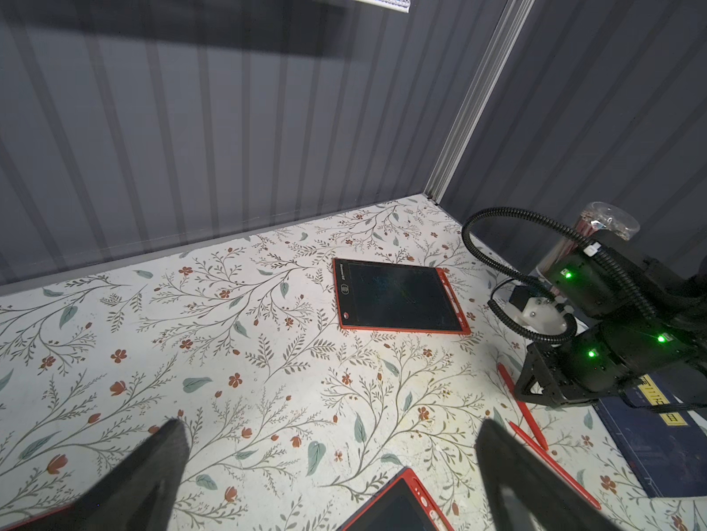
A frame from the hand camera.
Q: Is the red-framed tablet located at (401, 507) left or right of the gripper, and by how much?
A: right by 75mm
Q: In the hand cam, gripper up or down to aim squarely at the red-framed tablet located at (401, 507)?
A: down
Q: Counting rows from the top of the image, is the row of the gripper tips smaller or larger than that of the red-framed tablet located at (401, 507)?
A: smaller
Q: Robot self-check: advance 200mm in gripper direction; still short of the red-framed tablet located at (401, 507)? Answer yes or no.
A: no
